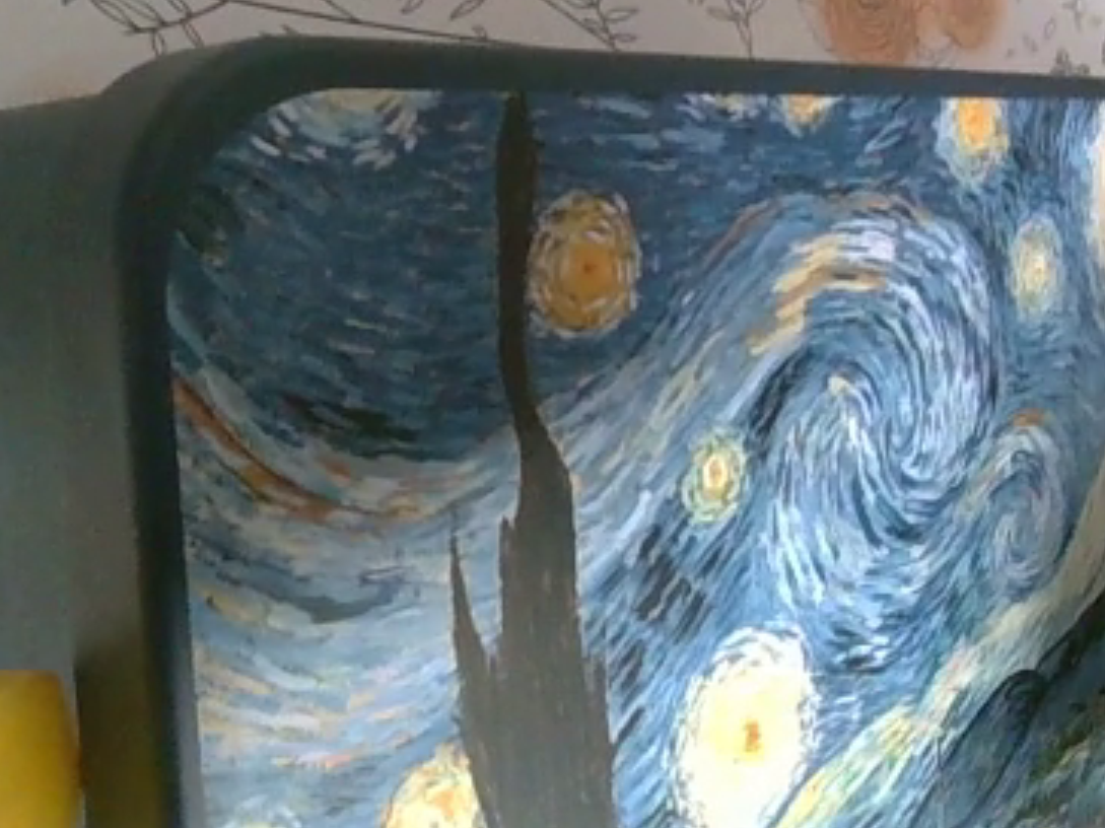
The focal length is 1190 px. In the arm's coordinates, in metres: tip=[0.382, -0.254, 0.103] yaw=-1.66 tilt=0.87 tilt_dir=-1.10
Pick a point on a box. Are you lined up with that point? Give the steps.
Box: at (662, 467)
Where the gripper would land if lowered straight down: (523, 686)
Error right in the image ≈ 0.018 m
Error up in the image ≈ 0.017 m
Image right, in the arm's axes = (cos(yaw), sin(yaw)) = (cos(-1.66), sin(-1.66)) = (-0.089, -0.996)
Image up, in the arm's axes = (-sin(yaw), cos(yaw)) = (0.996, -0.089)
Move = error right × image right + error up × image up = 0.018 × (-0.089, -0.996) + 0.017 × (0.996, -0.089) = (0.015, -0.019) m
New position = tip + move = (0.382, -0.254) + (0.015, -0.019) = (0.397, -0.273) m
Distance to move = √(0.015² + (-0.019)²) = 0.024 m
Lined up (within 0.02 m)? 0.024 ≥ 0.02, so no
